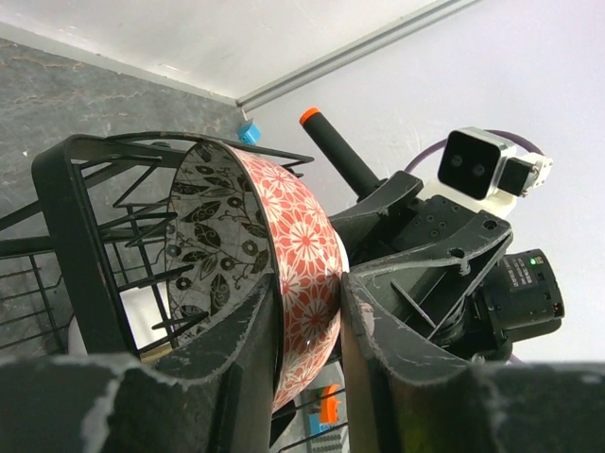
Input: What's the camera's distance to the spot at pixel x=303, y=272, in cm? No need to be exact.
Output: about 13 cm
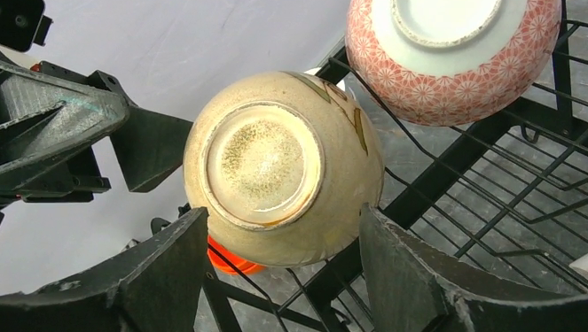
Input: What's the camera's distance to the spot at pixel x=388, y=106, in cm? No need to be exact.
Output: about 23 cm
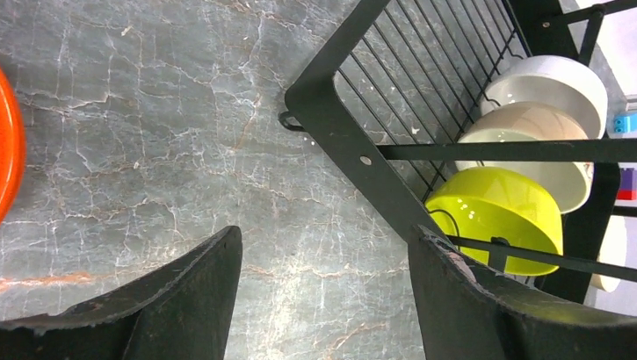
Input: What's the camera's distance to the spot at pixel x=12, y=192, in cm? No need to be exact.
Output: about 13 cm
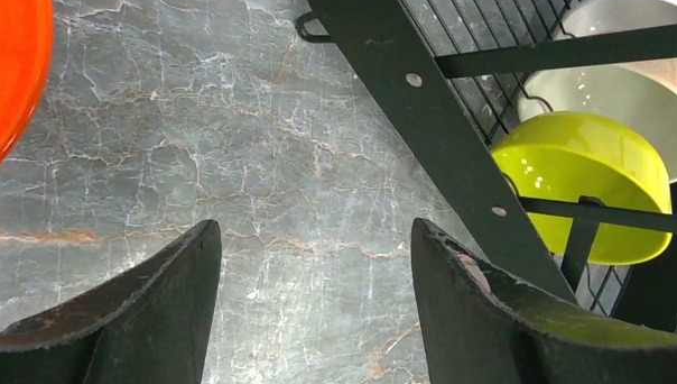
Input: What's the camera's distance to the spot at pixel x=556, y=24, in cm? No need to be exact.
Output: about 41 cm
